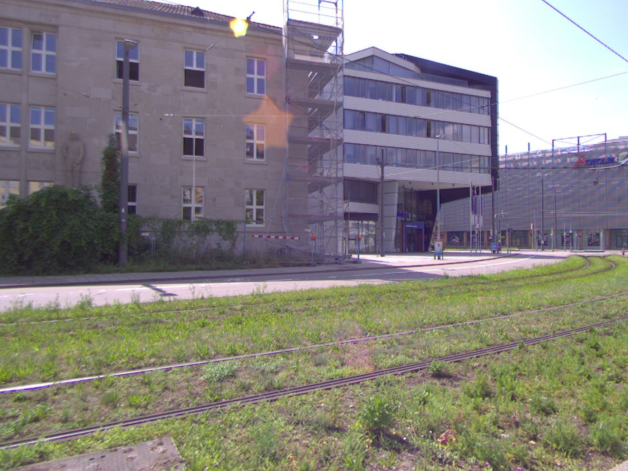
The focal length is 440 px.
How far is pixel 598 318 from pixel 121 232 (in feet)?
52.6

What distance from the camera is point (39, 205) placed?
52.2 feet

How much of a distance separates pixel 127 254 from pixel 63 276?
10.7 feet

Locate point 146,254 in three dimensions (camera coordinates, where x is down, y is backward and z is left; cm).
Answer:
(74, -1814, 685)

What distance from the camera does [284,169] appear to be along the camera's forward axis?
74.7ft

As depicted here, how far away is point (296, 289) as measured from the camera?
11.7 meters

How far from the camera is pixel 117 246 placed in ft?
57.5

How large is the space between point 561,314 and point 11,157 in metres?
23.4

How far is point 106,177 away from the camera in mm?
18608

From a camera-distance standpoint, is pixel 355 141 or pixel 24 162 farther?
pixel 355 141

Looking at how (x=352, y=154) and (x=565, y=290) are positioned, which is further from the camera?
(x=352, y=154)

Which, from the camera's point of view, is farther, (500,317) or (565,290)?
(565,290)

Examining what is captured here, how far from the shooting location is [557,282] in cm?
1413

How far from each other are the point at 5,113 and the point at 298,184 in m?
14.4

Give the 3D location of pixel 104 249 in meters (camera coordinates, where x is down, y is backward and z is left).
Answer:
(0.52, -17.36, 8.21)

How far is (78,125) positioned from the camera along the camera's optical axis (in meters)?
21.4

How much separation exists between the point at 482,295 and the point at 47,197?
49.4 feet

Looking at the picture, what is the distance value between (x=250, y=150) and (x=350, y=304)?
887 inches

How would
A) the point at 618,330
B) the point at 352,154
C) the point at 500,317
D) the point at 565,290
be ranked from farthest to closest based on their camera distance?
the point at 352,154
the point at 565,290
the point at 500,317
the point at 618,330

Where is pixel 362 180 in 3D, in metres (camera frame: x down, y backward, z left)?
(-6.23, -51.03, -5.69)

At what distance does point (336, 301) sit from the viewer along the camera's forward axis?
953cm

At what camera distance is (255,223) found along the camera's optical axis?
24.1 meters

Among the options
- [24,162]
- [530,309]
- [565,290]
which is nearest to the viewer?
[530,309]
